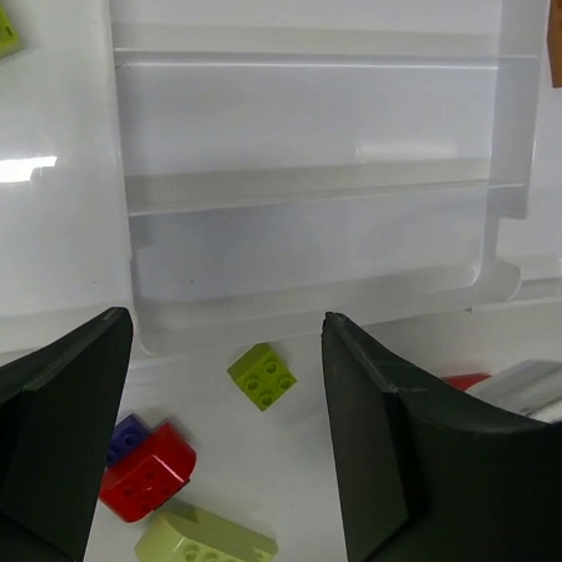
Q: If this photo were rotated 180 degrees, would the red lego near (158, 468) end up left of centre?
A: No
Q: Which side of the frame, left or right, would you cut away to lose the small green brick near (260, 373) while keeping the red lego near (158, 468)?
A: Right
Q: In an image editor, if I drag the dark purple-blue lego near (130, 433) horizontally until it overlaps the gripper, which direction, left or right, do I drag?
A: Right
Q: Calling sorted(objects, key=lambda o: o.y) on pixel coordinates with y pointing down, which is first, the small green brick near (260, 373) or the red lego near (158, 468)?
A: The small green brick
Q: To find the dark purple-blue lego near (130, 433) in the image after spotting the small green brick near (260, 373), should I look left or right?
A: Left
